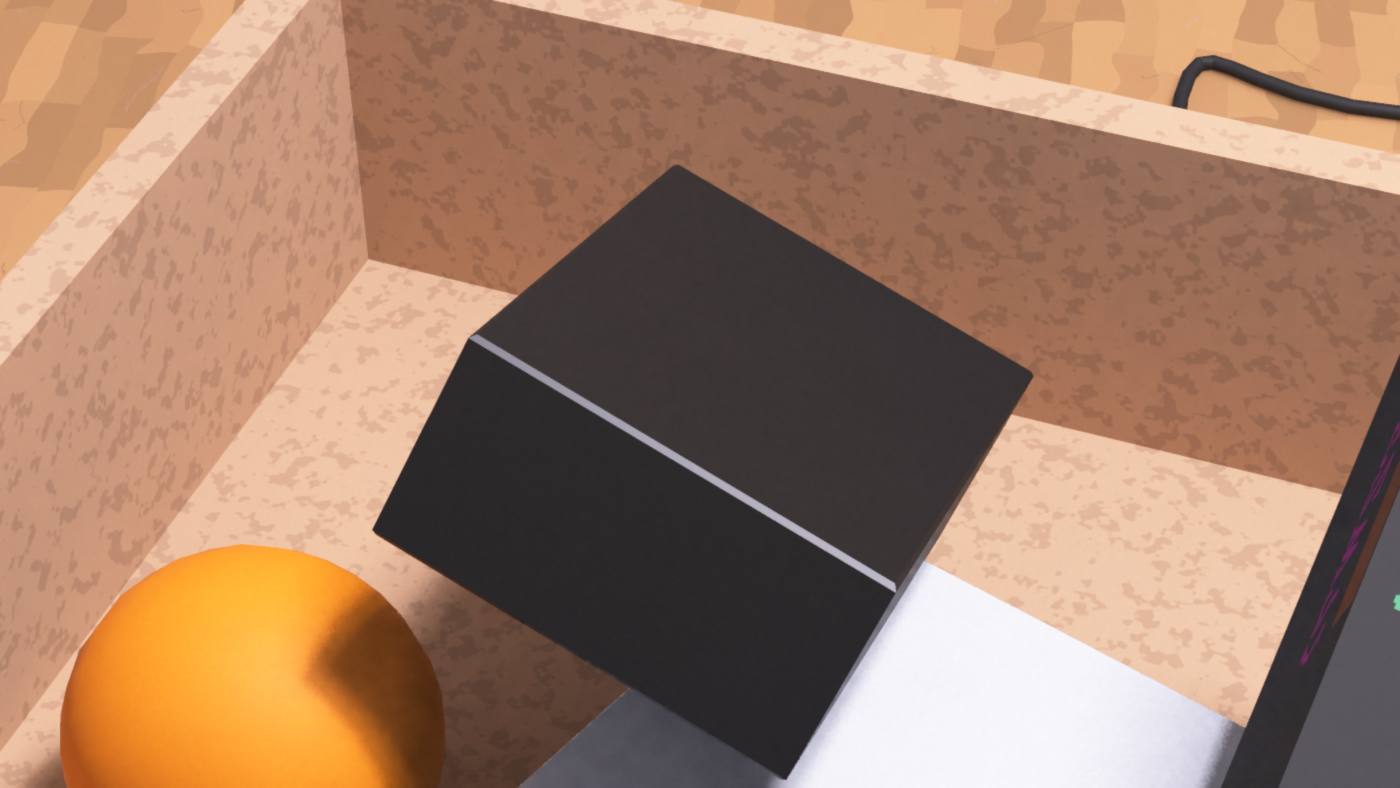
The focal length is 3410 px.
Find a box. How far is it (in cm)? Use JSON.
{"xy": [703, 461], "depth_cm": 49.0}
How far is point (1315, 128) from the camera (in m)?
0.735
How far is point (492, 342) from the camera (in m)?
0.492
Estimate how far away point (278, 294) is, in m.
0.665
